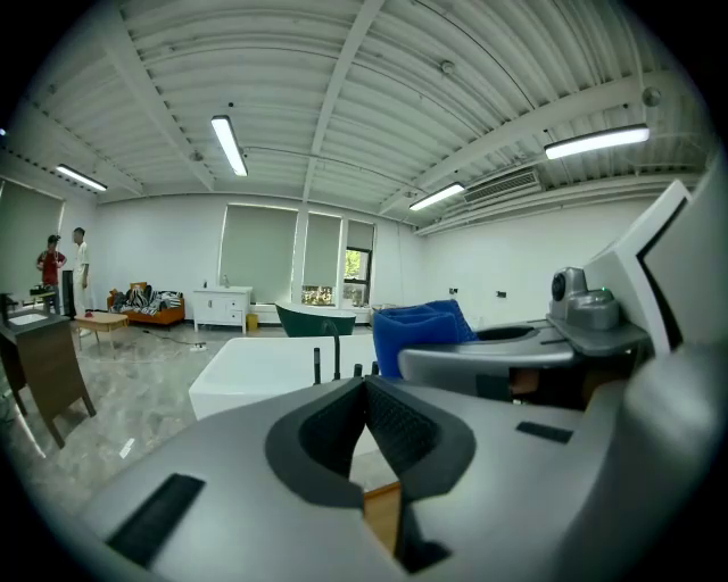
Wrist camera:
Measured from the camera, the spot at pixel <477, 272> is 3.21 meters away.
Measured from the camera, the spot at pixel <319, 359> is 0.73 meters away.
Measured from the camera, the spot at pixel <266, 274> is 3.35 meters away.
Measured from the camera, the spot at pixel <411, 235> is 4.53 meters away.
